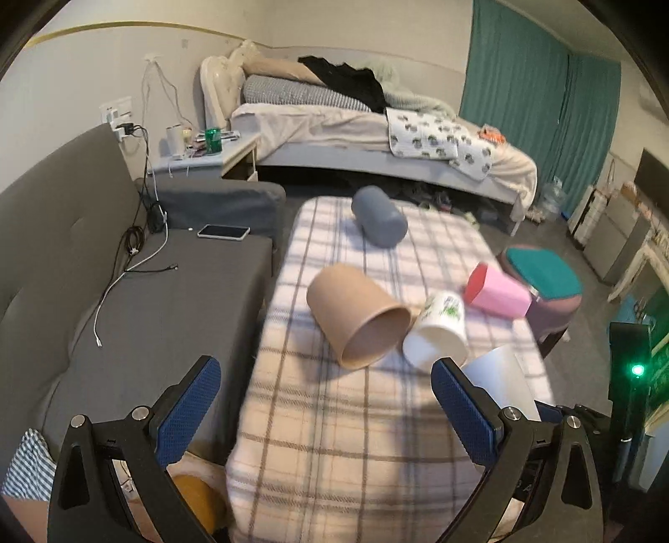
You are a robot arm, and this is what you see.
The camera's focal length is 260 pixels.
Guess how far the spot at pixel column 128, row 283 is from the lens. -> 0.590 m
How far into the scene is the spot at pixel column 188, row 333, counting from the camera? -> 0.510 m
How far does the spot at pixel column 471, row 135 lie from the point of view of this shot? -> 1.184 m
Is it the case that the spot at pixel column 324, row 194 lies farther from the camera than the spot at pixel column 506, row 117? -> No
How far into the scene is the spot at pixel column 361, row 415, counting from the camera? -> 0.232 m
Please tell me the depth of the spot at pixel column 290, row 347 as seen from the camera. -> 0.284 m
Calculate the distance from the spot at pixel column 471, row 135 to the spot at pixel column 128, row 283. -> 1.827 m
